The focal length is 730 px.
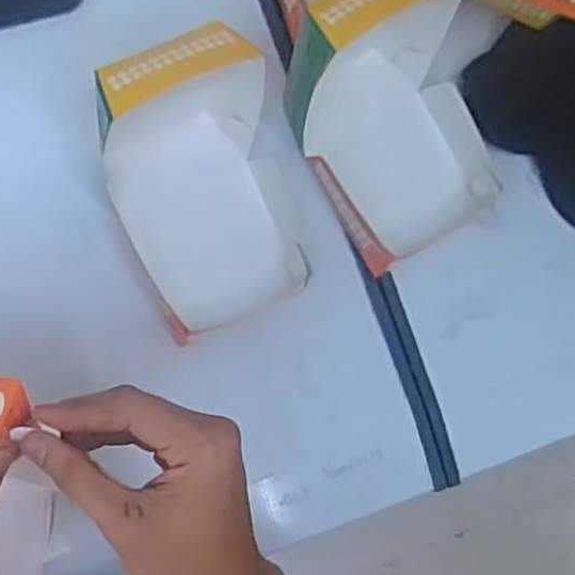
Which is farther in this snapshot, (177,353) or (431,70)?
(431,70)

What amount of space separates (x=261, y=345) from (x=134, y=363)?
100 millimetres

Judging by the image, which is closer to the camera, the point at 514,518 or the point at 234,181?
the point at 234,181

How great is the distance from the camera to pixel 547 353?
65.6 cm

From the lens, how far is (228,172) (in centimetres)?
58.0

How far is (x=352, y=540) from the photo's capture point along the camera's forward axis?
207.4 cm

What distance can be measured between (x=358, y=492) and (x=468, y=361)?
0.450 feet

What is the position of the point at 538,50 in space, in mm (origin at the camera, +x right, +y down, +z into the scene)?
(186, -175, 655)

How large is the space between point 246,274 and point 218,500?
0.901ft

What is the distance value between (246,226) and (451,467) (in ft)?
0.84

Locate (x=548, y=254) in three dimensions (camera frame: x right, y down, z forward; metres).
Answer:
(0.205, -0.020, 0.651)

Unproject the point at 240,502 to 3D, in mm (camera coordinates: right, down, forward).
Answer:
(-22, 103, 340)

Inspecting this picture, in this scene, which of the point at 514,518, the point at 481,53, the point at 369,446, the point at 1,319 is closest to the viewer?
the point at 1,319

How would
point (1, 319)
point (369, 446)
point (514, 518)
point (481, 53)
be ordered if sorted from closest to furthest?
point (1, 319) < point (369, 446) < point (481, 53) < point (514, 518)

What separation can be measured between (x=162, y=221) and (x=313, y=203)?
0.12 metres

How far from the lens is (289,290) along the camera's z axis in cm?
58.0

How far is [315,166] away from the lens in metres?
0.59

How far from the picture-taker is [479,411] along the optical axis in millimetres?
624

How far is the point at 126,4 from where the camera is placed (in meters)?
0.60

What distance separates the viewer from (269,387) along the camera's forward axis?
57.7 cm

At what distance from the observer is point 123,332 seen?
0.55 meters

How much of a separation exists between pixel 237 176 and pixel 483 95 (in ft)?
0.73

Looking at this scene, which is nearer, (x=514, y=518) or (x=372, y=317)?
(x=372, y=317)
